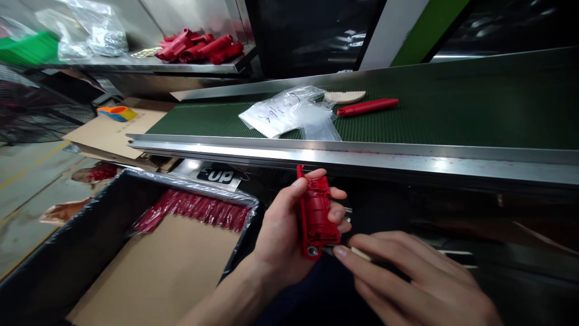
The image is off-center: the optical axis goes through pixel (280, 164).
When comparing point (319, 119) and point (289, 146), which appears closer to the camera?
point (289, 146)

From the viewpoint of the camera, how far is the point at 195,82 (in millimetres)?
684

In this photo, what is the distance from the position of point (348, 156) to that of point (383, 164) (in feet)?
0.197

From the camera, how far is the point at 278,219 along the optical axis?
0.132 meters

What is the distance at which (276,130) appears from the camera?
36.1 cm

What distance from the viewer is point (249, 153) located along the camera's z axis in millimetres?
350

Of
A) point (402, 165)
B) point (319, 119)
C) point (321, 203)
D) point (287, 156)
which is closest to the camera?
point (321, 203)

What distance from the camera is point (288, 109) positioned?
0.395 meters

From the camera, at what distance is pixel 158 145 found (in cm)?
47.0

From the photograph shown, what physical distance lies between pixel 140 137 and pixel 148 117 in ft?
1.210

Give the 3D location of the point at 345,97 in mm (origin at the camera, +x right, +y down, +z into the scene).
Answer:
(168, -228, 370)

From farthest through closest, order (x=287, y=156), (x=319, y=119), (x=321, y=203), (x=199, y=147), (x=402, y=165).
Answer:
(x=199, y=147) → (x=319, y=119) → (x=287, y=156) → (x=402, y=165) → (x=321, y=203)

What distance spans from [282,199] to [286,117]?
12.45 inches

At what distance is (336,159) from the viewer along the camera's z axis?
0.285 meters

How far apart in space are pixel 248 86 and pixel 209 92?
0.627 feet

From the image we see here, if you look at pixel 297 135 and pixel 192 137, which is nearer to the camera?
pixel 297 135

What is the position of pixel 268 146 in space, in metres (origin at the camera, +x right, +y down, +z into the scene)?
(-0.029, -0.057, 0.347)

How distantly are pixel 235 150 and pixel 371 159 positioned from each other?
11.92 inches

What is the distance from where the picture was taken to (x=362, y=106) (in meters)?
0.325

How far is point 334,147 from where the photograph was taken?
29.2 centimetres

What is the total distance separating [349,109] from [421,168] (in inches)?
8.34

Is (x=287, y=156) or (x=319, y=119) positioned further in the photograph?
(x=319, y=119)

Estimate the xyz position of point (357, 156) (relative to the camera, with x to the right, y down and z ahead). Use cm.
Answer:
(14.7, -1.8, 27.5)
